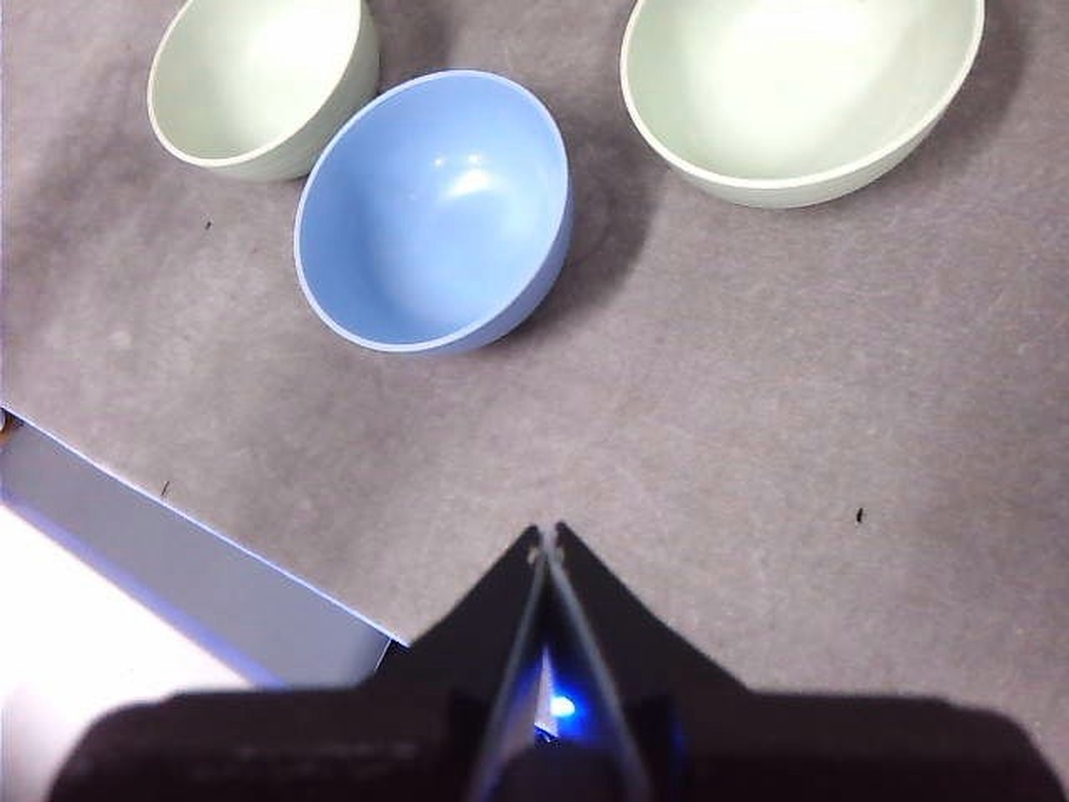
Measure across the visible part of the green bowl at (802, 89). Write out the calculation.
True span ≈ 12.1 cm
Edge pixels: (625, 104), (949, 104)
Apparent span = 949 − 625 = 324 px
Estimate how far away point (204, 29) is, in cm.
43.6
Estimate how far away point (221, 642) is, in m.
0.37
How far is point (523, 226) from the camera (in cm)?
37.3
